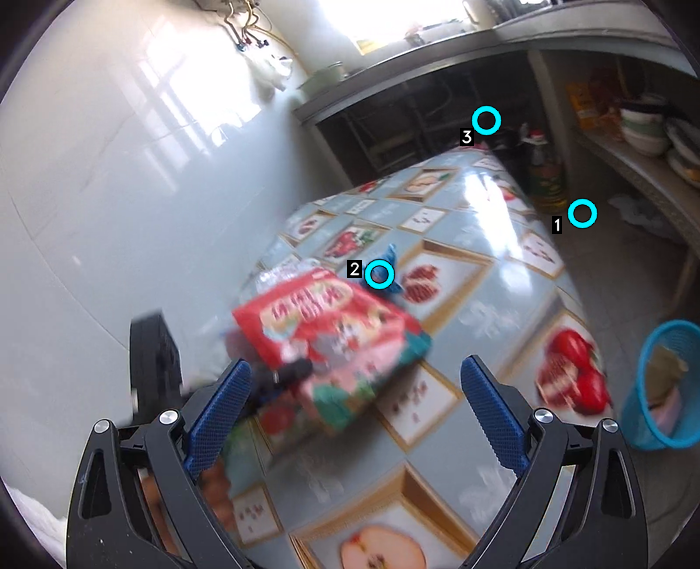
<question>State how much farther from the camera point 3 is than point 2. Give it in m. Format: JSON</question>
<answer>{"value_m": 0.755}</answer>
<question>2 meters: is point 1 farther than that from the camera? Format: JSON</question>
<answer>{"value": false}</answer>
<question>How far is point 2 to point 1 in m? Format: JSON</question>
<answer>{"value_m": 1.024}</answer>
